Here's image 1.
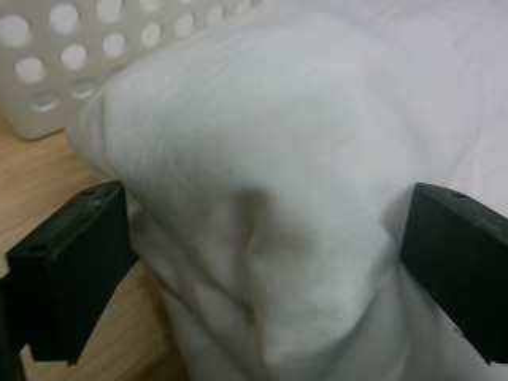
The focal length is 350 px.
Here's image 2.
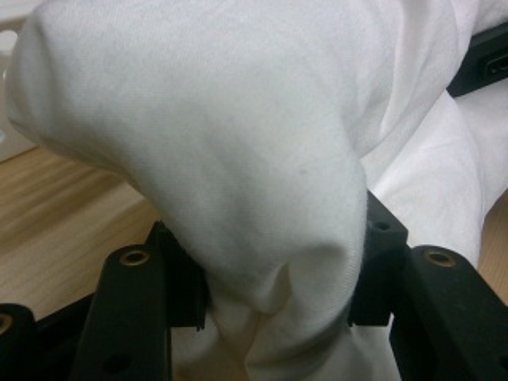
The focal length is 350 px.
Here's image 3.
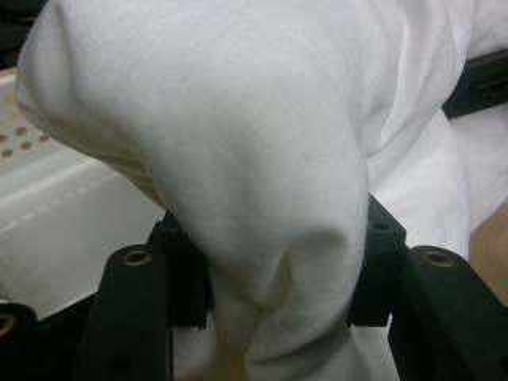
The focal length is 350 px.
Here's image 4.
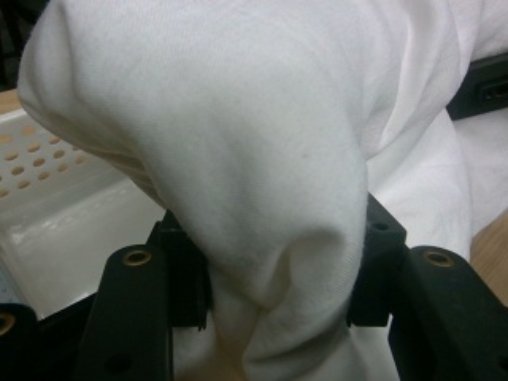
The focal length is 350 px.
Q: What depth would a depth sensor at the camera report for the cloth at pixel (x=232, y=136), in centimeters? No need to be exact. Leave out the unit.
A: 6
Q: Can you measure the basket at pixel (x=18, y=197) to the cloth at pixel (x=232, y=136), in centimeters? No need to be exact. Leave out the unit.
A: 25
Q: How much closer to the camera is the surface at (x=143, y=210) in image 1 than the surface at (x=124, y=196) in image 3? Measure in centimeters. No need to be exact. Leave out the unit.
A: 19
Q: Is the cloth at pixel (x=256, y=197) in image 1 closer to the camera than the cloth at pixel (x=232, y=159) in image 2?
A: no
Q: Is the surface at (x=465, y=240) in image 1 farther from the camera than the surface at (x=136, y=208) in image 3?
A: no
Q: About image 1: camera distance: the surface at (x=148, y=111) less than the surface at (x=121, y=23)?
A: yes
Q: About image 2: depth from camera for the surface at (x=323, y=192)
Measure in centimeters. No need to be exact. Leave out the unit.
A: 6
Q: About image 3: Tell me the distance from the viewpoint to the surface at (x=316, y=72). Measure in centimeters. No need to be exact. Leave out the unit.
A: 7
